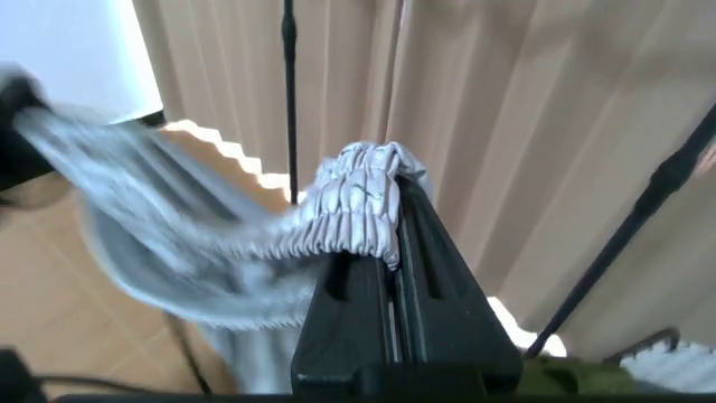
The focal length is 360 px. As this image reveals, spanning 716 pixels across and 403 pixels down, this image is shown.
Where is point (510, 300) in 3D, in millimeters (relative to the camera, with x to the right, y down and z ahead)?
(504, 315, 1168)

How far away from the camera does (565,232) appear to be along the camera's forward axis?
914 mm

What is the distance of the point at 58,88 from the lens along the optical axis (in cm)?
150.5

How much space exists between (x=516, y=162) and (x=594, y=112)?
200 millimetres

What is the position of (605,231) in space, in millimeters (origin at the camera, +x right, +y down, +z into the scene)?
(601, 66, 858)

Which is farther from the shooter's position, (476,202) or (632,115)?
(476,202)

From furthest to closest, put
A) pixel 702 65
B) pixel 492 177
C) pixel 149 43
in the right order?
1. pixel 149 43
2. pixel 492 177
3. pixel 702 65

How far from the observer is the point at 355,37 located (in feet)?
2.912

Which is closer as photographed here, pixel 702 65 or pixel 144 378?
pixel 702 65

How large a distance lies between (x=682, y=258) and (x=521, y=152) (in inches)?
17.25

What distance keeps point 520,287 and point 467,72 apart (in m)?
0.687

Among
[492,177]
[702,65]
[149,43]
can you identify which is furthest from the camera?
[149,43]

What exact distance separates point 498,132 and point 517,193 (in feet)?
0.554

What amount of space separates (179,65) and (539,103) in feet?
4.030

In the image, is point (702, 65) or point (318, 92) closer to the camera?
point (702, 65)

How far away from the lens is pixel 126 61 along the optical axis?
1586 millimetres

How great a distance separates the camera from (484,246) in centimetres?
108.5

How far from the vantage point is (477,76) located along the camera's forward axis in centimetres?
78.8

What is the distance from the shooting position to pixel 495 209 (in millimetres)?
987

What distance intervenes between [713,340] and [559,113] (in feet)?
1.780

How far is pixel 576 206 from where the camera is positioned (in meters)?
0.856

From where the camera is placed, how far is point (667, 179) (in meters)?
0.443

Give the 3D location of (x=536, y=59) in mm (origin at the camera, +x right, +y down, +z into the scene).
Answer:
(368, -292, 727)
